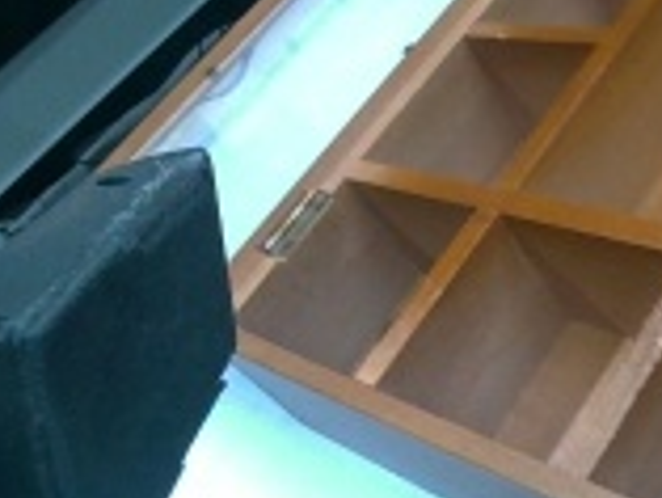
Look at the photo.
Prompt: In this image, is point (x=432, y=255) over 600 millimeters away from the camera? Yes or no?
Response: no

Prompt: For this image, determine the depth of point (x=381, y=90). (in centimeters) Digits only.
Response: 31.5

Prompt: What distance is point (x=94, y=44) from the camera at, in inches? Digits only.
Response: 74.8

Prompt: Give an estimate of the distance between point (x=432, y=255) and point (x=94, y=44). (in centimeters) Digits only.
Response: 172.3

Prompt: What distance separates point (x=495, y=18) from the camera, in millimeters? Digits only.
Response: 309

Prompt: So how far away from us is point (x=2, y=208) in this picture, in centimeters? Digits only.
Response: 197.3

